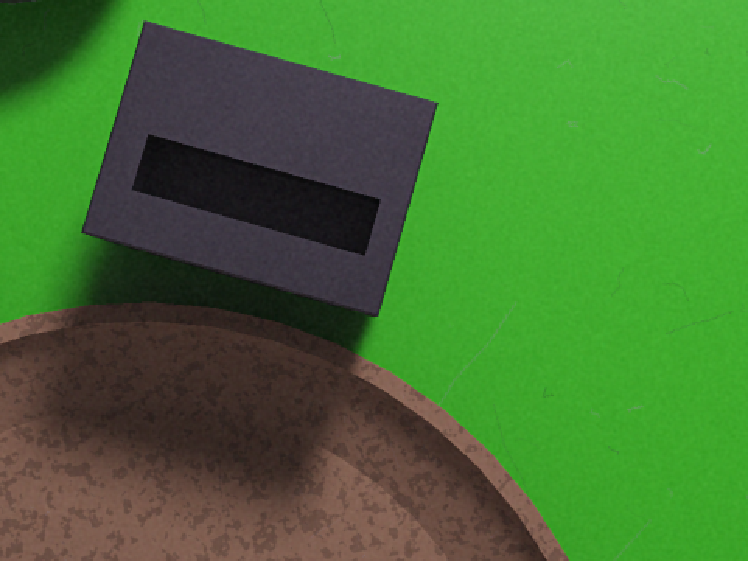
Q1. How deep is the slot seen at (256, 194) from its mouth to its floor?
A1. 1.4 centimeters

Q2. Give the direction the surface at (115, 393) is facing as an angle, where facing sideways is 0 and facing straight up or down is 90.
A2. 67°

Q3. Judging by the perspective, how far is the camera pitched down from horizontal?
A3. 88°

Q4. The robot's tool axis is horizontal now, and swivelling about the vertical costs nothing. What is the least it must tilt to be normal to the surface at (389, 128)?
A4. 90°

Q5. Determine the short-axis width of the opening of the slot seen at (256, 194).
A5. 1.2 centimeters

